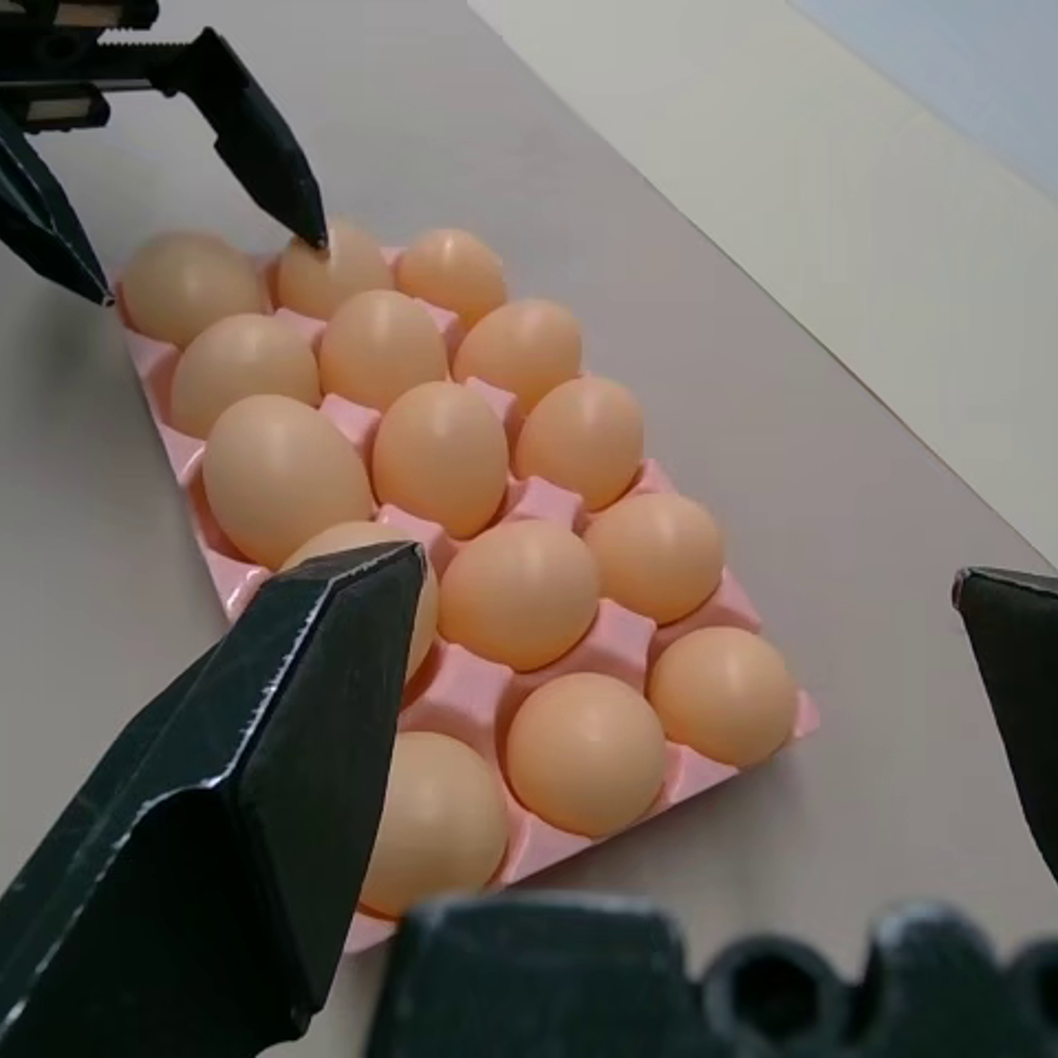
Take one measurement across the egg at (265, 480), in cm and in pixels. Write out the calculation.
Real size ≈ 3.8 cm
Endpoints: (210, 510), (344, 438)
Size in the image = √((344 - 210)² + (510 - 438)²) = 152 px
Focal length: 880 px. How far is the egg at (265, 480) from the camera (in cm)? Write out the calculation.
Distance = focal length × real size / size in the image = 880 × 3.8 / 152 = 22.0 cm
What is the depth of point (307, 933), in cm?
6.6
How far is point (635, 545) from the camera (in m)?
0.249
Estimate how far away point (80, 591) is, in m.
0.233
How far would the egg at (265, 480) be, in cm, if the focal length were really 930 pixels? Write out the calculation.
Distance = focal length × real size / size in the image = 930 × 3.8 / 152 = 23.2 cm
